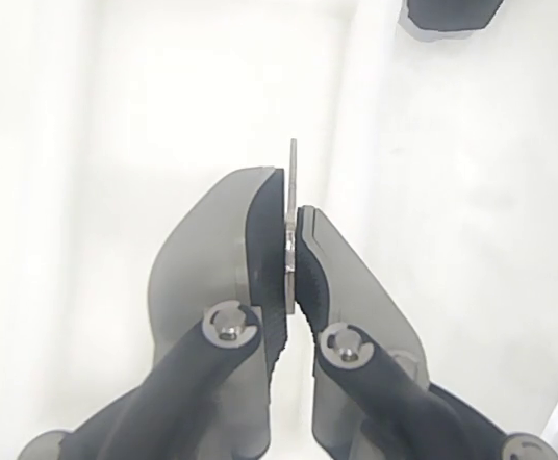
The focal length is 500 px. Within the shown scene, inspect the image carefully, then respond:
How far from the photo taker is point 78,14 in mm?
255

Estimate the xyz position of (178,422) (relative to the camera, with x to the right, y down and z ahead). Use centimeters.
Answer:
(-1.6, 3.0, 7.9)

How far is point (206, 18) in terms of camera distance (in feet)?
0.847

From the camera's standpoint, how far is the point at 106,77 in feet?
0.851

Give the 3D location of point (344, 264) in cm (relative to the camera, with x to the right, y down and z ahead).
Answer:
(1.5, 0.8, 11.5)

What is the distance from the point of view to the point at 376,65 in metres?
0.266

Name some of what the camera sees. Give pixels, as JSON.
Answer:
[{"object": "thin metal key", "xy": [292, 185]}]

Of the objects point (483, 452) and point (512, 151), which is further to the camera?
point (512, 151)

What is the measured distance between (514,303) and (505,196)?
0.062 meters

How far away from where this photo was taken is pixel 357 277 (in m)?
0.112

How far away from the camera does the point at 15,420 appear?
0.276m

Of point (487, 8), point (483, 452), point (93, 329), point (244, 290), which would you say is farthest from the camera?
point (93, 329)

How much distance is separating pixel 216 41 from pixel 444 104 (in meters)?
0.128

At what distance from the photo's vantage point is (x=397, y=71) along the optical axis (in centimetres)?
26.7

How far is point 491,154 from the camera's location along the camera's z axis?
0.274 metres

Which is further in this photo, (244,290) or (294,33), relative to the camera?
(294,33)

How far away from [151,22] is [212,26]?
0.032m

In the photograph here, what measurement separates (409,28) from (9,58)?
0.213 metres
